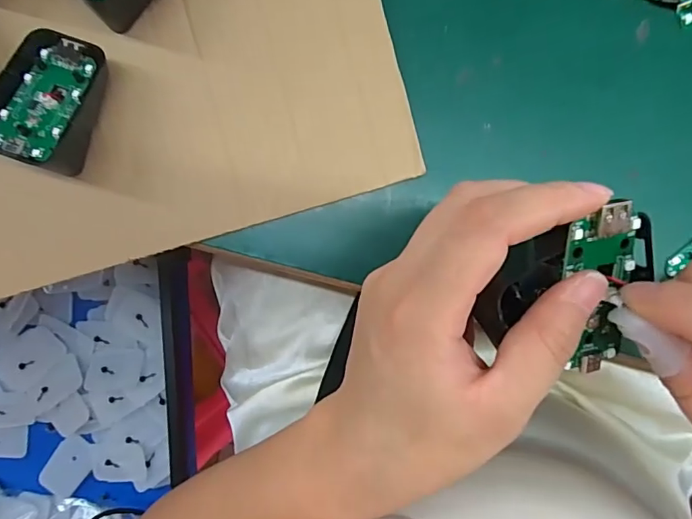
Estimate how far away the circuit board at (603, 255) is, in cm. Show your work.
Edges: (608, 202), (590, 371)
True size ≈ 6.1 cm
Size in the image = √((608 - 590)² + (371 - 202)²) = 170 px
Focal length ≈ 470 px
Depth = focal length × true size / size in the image = 470 × 6.1 / 170 = 16.9 cm
